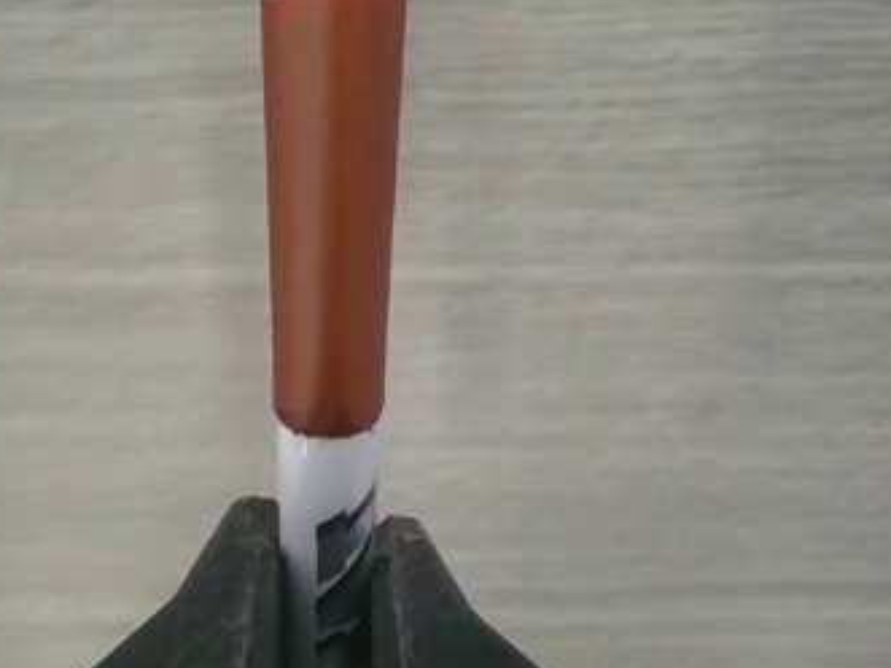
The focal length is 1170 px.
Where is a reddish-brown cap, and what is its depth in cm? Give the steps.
Location: (335, 20)
Opposite edges: (270, 210), (391, 210)
Size in the image = 391 - 270 = 121 px
Physical size ≈ 1.0 cm
Depth = focal length · physical size / size in the image = 1170 · 1.0 / 121 = 9.7 cm
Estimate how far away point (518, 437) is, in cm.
25.3
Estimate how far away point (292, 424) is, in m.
0.110
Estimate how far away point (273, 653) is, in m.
0.106
